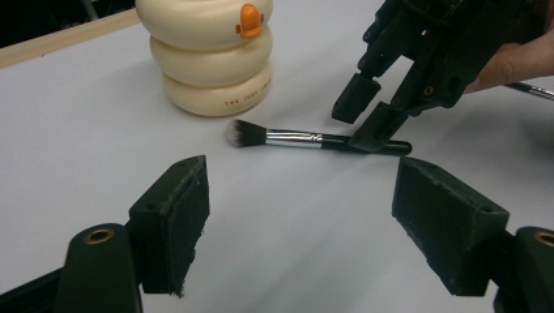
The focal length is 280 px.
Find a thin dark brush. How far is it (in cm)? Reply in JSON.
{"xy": [244, 133], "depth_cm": 23.1}
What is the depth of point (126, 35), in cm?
34.4
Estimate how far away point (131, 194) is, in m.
0.206
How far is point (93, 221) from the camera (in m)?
0.192
